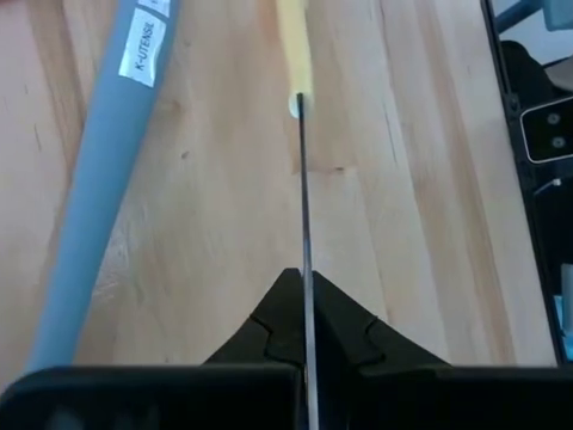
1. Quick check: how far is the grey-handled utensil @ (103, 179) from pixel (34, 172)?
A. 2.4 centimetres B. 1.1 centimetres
A.
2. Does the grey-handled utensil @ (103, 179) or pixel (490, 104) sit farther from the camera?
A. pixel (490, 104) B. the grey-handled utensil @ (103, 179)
A.
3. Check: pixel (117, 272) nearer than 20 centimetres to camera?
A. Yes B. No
A.
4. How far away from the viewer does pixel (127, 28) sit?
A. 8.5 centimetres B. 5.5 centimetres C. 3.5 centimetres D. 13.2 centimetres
D.
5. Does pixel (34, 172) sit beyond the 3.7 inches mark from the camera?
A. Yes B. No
A.
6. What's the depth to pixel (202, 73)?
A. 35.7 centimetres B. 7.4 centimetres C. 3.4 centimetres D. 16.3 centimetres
D.
